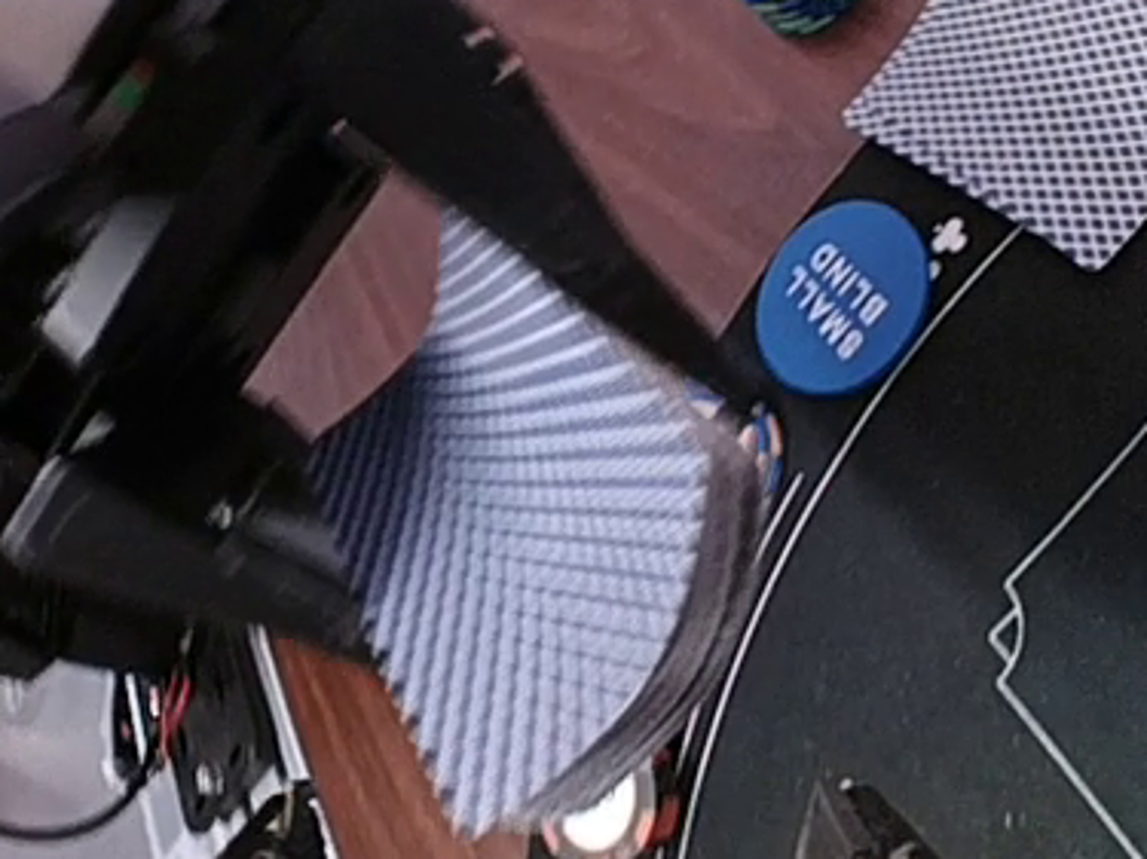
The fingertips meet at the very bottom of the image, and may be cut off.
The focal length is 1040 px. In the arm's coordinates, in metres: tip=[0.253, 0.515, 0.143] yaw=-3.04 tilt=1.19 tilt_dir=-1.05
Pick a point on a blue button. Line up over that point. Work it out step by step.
Blue button: at (848, 288)
Going straight down, the gripper lands at: (1049, 825)
Offset right in the picture: about -0.020 m
Offset up in the picture: about 0.128 m
Picture right, in the arm's axes = (cos(yaw), sin(yaw)) = (cos(-3.04), sin(-3.04)) = (-0.995, -0.101)
Picture up, in the arm's axes = (-sin(yaw), cos(yaw)) = (0.101, -0.995)
Move = offset right * picture right + offset up * picture up = -0.020 * (-0.995, -0.101) + 0.128 * (0.101, -0.995) = (0.033, -0.125) m
Target = tip + move = (0.253, 0.515) + (0.033, -0.125) = (0.286, 0.390) m
Length of the move = sqrt(0.033^2 + (-0.125)^2) = 0.129 m
Lined up before the move (within 0.02 m)? 0.129 >= 0.02, so no
